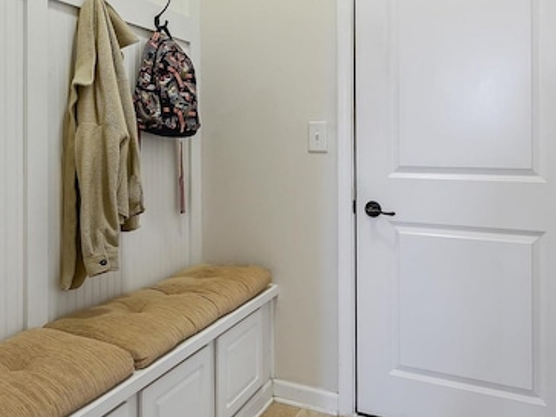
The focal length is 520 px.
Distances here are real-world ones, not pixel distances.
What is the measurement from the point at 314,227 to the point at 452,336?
0.66m

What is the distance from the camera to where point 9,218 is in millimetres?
1523

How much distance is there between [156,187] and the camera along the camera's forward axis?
2.14 meters

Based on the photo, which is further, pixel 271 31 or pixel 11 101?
pixel 271 31

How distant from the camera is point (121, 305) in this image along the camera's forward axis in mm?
1819

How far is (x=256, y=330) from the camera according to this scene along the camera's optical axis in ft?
7.28

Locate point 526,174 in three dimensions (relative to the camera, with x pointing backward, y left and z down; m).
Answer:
(-1.90, -0.88, -0.13)

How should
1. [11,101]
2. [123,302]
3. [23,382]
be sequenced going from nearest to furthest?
[23,382], [11,101], [123,302]

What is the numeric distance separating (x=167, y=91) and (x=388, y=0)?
94cm

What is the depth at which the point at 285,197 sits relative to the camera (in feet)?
7.46

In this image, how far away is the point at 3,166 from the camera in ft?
4.88

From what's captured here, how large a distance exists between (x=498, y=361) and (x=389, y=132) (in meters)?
0.93

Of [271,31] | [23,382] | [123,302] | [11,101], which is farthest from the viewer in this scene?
[271,31]

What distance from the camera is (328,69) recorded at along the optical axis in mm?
2116

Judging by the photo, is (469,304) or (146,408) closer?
(146,408)

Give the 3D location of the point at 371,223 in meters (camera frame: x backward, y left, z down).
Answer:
(-2.14, -0.38, 0.05)

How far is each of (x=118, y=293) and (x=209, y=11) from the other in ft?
4.26

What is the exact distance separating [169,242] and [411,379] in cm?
112

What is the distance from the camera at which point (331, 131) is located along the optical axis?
2.14m

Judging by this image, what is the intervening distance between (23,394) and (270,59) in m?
1.57

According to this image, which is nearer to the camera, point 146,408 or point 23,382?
point 23,382

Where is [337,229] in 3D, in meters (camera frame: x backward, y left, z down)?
(-2.18, -0.24, 0.08)

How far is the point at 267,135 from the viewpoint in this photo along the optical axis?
226 cm
